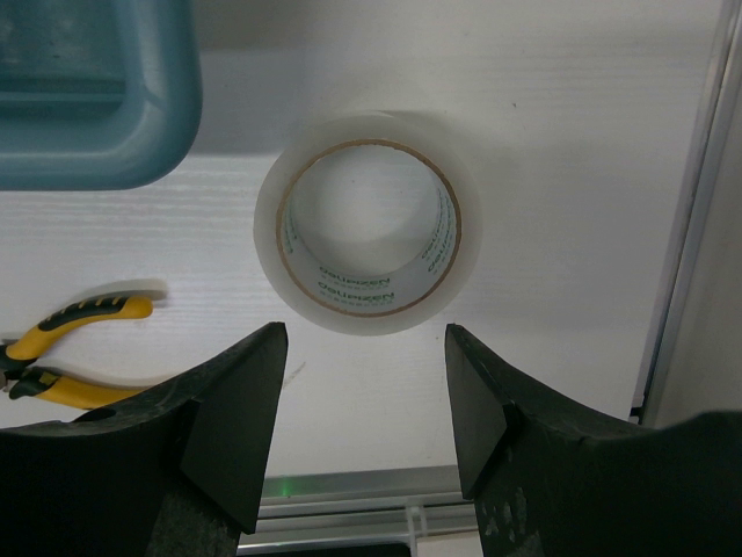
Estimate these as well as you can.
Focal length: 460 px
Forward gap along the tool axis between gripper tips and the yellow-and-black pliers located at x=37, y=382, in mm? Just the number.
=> 34
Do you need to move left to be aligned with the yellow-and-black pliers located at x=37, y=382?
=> Yes
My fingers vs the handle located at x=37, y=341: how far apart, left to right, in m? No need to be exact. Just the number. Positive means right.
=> -0.18
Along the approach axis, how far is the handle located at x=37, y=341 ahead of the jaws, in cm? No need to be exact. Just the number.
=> 5
